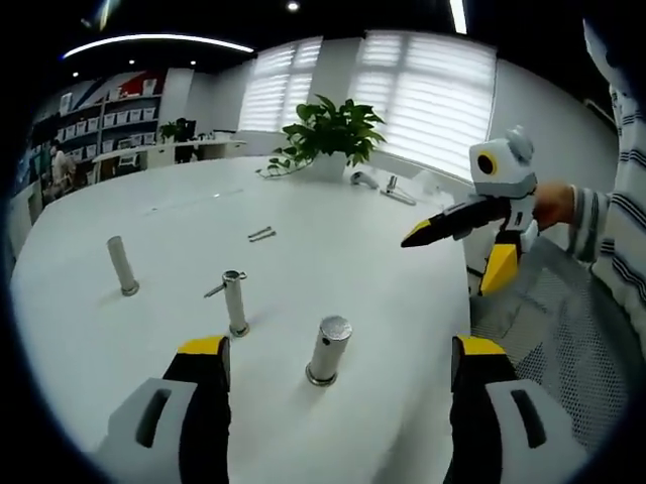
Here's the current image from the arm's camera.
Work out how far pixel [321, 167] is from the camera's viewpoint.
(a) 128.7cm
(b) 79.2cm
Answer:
(b) 79.2cm
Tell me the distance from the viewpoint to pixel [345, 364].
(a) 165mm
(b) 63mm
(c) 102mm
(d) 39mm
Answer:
(a) 165mm
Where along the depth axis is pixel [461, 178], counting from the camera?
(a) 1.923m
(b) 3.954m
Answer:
(a) 1.923m
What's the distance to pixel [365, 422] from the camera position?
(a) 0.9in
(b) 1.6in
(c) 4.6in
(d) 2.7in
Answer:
(c) 4.6in
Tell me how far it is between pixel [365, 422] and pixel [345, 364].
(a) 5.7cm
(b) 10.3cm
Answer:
(a) 5.7cm
